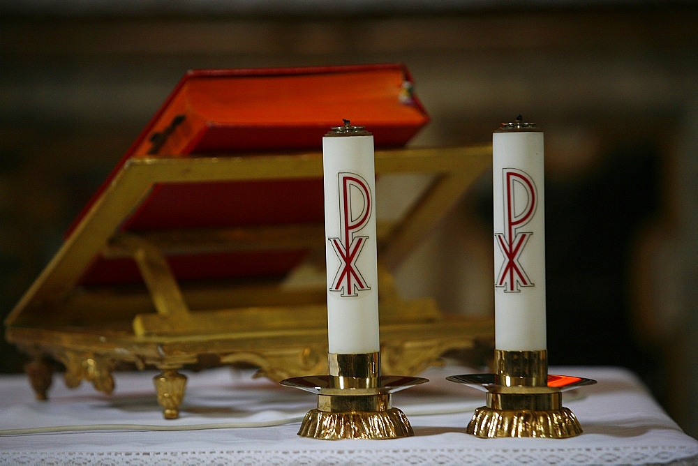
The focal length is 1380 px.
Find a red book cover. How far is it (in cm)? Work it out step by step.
Location: (253, 131)
Endpoints: (82, 279), (403, 67)
Apparent span = sqrt((403 - 82)^2 + (279 - 67)^2) = 385 px
Physical span: about 33.7 cm
Distance from the camera = focal length * physical span / apparent span = 1380 * 33.7 / 385 = 120.8 cm
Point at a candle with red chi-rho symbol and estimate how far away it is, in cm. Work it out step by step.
Location: (350, 239)
Endpoints: (347, 120), (354, 352)
Apparent span = sqrt((354 - 347)^2 + (352 - 120)^2) = 232 px
Physical span: about 16.7 cm
Distance from the camera = focal length * physical span / apparent span = 1380 * 16.7 / 232 = 99.3 cm
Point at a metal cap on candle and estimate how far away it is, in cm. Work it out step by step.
Location: (347, 130)
Endpoints: (324, 134), (370, 134)
Apparent span = 370 - 324 = 46 px
Physical span: about 3.3 cm
Distance from the camera = focal length * physical span / apparent span = 1380 * 3.3 / 46 = 99.0 cm
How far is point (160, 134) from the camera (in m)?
1.170
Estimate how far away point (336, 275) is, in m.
0.988
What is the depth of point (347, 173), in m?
0.983
